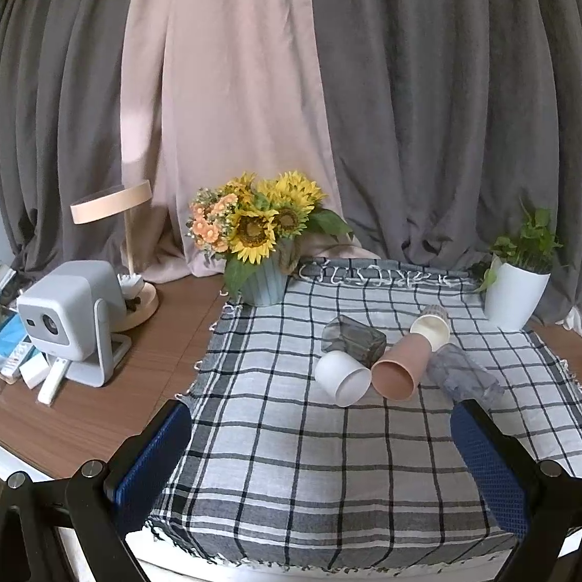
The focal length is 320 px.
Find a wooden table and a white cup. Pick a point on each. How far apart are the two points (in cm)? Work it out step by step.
Wooden table: pixel (160, 354), depth ≈ 53.7 cm
White cup: pixel (341, 377), depth ≈ 42.3 cm
Difference in the image plane ≈ 32.8 cm
Depth difference = 53.7 − 42.3 = 11.4 cm
Distance = √(difference in the image plane² + depth difference²) = √(32.8² + 11.4²) = 34.7 cm
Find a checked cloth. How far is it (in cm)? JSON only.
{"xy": [325, 457], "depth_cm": 38.0}
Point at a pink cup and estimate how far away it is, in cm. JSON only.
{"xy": [399, 368], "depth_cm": 45.7}
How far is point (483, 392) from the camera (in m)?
0.404
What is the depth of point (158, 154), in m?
0.637
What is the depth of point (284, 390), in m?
0.477
